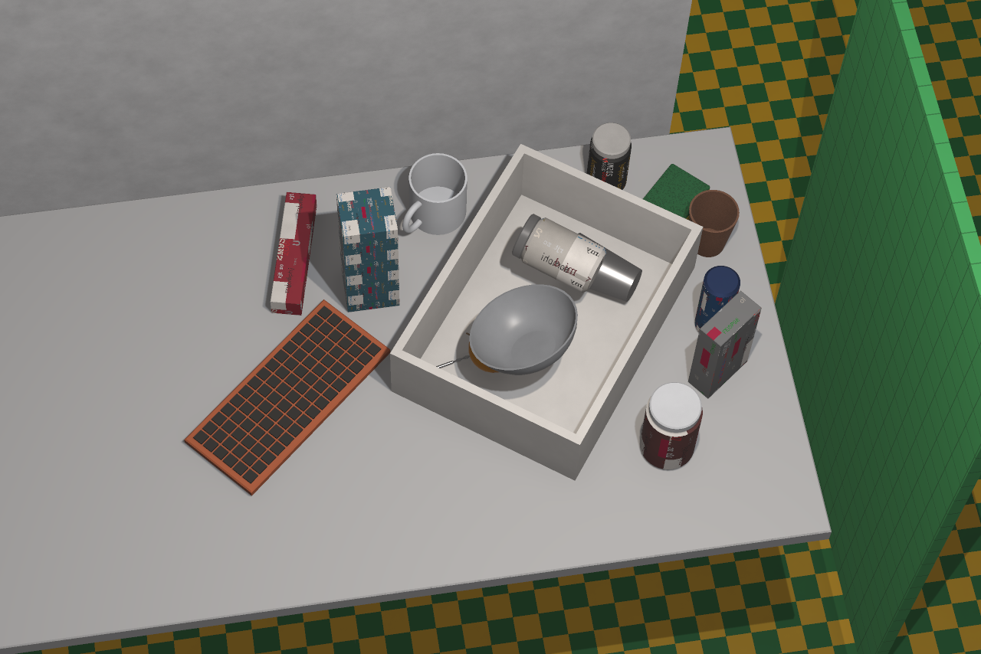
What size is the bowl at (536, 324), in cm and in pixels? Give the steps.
True span ≈ 16.0 cm
Opposite edges: (472, 351), (576, 309)
Span in the image = √((576 - 472)² + (351 - 309)²) = 112 px
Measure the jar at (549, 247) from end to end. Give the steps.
True span ≈ 12.6 cm
Opposite edges: (520, 233), (598, 272)
Span in the image = √((598 - 520)² + (272 - 233)²) = 87 px
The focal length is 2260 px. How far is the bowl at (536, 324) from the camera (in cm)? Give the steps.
Distance from the camera = focal length × true span / span in the image = 2260 × 16.0 / 112 = 322.9 cm
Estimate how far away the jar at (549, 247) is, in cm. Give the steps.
Distance from the camera = focal length × true span / span in the image = 2260 × 12.6 / 87 = 327.3 cm
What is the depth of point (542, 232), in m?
3.26
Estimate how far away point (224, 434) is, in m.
3.23
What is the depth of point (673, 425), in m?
3.13
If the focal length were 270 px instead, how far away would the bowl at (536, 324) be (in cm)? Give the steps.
Distance from the camera = focal length × true span / span in the image = 270 × 16.0 / 112 = 38.6 cm
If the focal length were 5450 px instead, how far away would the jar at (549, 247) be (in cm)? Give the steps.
Distance from the camera = focal length × true span / span in the image = 5450 × 12.6 / 87 = 789.3 cm
